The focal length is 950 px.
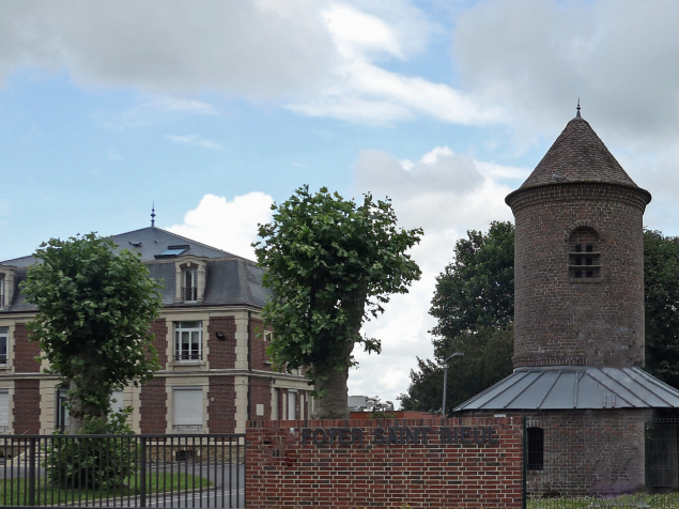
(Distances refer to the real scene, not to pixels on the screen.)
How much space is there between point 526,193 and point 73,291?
536 inches

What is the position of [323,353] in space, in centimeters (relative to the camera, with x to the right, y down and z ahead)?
(-42, 261, 2494)

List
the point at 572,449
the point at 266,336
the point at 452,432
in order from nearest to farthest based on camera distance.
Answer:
the point at 452,432, the point at 572,449, the point at 266,336

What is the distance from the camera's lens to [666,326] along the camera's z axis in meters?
41.1

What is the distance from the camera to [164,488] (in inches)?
680

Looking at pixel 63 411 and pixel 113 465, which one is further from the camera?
pixel 63 411

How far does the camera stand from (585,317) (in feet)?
91.0

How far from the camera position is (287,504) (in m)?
16.6

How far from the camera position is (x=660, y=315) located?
1614 inches

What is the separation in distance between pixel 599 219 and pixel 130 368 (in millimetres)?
14355

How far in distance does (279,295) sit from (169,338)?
76.3 feet

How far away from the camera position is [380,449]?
16.5 metres

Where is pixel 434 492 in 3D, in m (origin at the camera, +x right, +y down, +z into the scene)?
(1.63, 4.09, 16.27)

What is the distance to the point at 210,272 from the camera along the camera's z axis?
160ft

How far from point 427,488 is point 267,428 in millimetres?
3006

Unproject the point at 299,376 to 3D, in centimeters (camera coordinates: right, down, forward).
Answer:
(-223, 690, 5325)

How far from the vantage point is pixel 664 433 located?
26.0m

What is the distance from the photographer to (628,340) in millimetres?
27803

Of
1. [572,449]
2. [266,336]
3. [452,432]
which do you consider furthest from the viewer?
[266,336]

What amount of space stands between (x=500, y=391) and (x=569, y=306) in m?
3.41

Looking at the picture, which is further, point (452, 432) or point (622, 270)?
point (622, 270)

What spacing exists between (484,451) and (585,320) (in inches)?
489

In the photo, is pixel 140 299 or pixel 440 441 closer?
pixel 440 441
